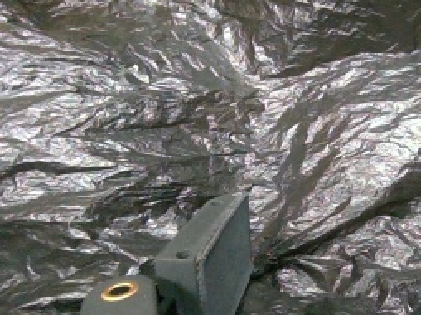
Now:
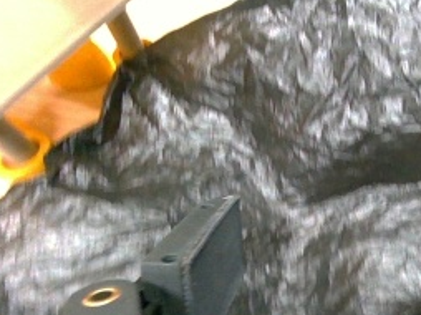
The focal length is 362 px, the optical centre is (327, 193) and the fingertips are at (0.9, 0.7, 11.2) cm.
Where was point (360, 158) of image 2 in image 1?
[346, 16]
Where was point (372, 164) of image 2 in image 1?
[360, 25]
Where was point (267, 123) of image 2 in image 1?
out of view
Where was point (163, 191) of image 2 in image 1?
[106, 37]
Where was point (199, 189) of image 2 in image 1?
[152, 44]
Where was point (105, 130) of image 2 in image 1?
out of view
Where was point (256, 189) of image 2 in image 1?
[222, 56]
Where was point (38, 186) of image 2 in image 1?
out of view
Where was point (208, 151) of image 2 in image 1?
[165, 11]
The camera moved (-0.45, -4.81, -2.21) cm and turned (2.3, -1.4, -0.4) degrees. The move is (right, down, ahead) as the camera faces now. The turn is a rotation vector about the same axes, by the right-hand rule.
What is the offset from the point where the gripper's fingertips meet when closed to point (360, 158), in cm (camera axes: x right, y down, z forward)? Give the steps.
Same point in image 1: (346, 16)
Lens distortion: small
With the camera's turn undone = (346, 16) rotated by (-2.3, 1.4, 0.4) degrees = (356, 34)
Disparity in y = 34 - 158 = -124 px
Pixels from centre = 34 - 193 = -159 px
Depth = (focal length * move down - pixels from centre * move ahead) / disparity = (362 * (-4.81) - (-159) * (-2.21)) / (-124) = (-1741.22 - 351.39) / (-124) = -2092.61 / (-124) = 16.9 cm
Right of the camera = (x - centre x) * depth / focal length = (360 - 327) * 16.9 / 362 = 1.5 cm
Down from the camera = (y - centre y) * depth / focal length = (158 - 193) * 16.9 / 362 = -1.6 cm
From the fingertips = (right, down, depth) - fingertips = (1.5, -1.6, 16.9) - (0.9, 0.7, 11.2) = (0.6, -2.3, 5.7) cm
Would the fingertips close on that exact spot? no
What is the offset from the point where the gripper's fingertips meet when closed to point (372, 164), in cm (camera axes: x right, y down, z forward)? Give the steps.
Same point in image 1: (360, 25)
Lens distortion: small
With the camera's turn undone = (360, 25) rotated by (-2.3, 1.4, 0.4) degrees = (369, 42)
Disparity in y = 42 - 164 = -122 px
Pixels from centre = 42 - 193 = -151 px
Depth = (focal length * move down - pixels from centre * move ahead) / disparity = (362 * (-4.81) - (-151) * (-2.21)) / (-122) = (-1741.22 - 333.71) / (-122) = -2074.93 / (-122) = 17.0 cm
Right of the camera = (x - centre x) * depth / focal length = (372 - 327) * 17.0 / 362 = 2.1 cm
Down from the camera = (y - centre y) * depth / focal length = (164 - 193) * 17.0 / 362 = -1.4 cm
From the fingertips = (right, down, depth) - fingertips = (2.1, -1.4, 17.0) - (0.9, 0.7, 11.2) = (1.2, -2.1, 5.8) cm
Would the fingertips close on that exact spot? no
